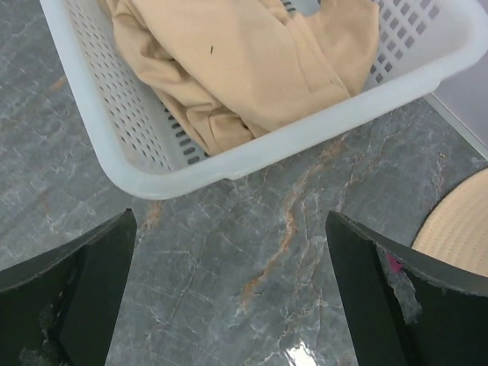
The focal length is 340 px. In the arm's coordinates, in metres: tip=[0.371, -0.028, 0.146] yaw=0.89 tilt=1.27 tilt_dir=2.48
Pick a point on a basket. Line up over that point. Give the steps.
Basket: at (435, 29)
Where the gripper would land: (238, 265)
Offset right in the image ≈ 0.147 m
Offset up in the image ≈ 0.152 m
Image right, in the arm's axes = (cos(yaw), sin(yaw)) = (cos(0.89), sin(0.89)) = (0.629, 0.777)
Image up, in the arm's axes = (-sin(yaw), cos(yaw)) = (-0.777, 0.629)
Move = offset right * image right + offset up * image up = 0.147 * (0.629, 0.777) + 0.152 * (-0.777, 0.629) = (-0.026, 0.210) m
New position = tip + move = (0.371, -0.028) + (-0.026, 0.210) = (0.345, 0.182) m
Length of the move = sqrt((-0.026)^2 + 0.210^2) = 0.212 m
Lined up before the move (within 0.02 m)? 0.212 >= 0.02, so no
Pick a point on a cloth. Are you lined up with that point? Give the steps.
Cloth: at (238, 67)
Where the gripper would land: (238, 265)
Offset right in the image ≈ 0.003 m
Offset up in the image ≈ 0.128 m
Image right, in the arm's axes = (cos(yaw), sin(yaw)) = (cos(0.89), sin(0.89)) = (0.629, 0.777)
Image up, in the arm's axes = (-sin(yaw), cos(yaw)) = (-0.777, 0.629)
Move = offset right * image right + offset up * image up = 0.003 * (0.629, 0.777) + 0.128 * (-0.777, 0.629) = (-0.098, 0.083) m
New position = tip + move = (0.371, -0.028) + (-0.098, 0.083) = (0.273, 0.055) m
Length of the move = sqrt((-0.098)^2 + 0.083^2) = 0.128 m
Lined up (within 0.02 m)? 0.128 >= 0.02, so no
